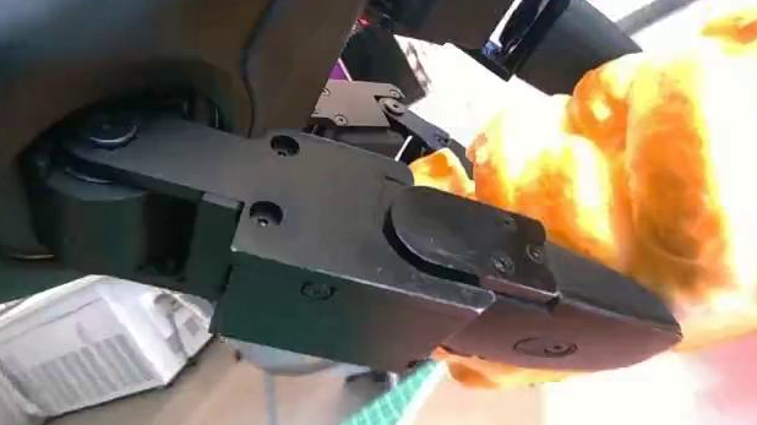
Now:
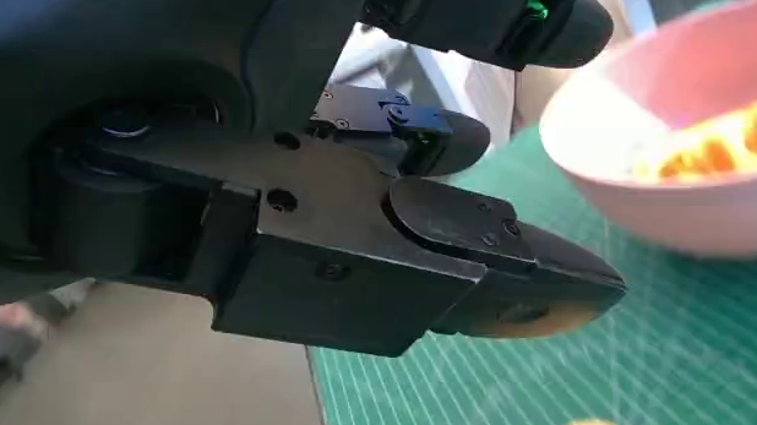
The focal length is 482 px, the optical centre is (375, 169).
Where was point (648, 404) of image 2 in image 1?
out of view
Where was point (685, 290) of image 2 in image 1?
out of view
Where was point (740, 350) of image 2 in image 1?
out of view
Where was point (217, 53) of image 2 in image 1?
on the gripper
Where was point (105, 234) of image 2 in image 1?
on the gripper
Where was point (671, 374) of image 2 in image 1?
out of view
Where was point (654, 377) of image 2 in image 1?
out of view
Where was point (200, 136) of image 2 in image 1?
on the gripper
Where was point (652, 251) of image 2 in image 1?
out of view
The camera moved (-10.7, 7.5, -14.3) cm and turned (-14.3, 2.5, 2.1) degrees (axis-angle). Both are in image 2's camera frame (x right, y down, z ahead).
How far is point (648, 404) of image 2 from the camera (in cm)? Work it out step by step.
Match in image 1: out of view, so can't triangulate
Depth by eye ≈ 23.8 cm
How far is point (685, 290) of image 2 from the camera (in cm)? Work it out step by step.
Match in image 1: out of view, so can't triangulate
Depth by eye ≈ 27.9 cm
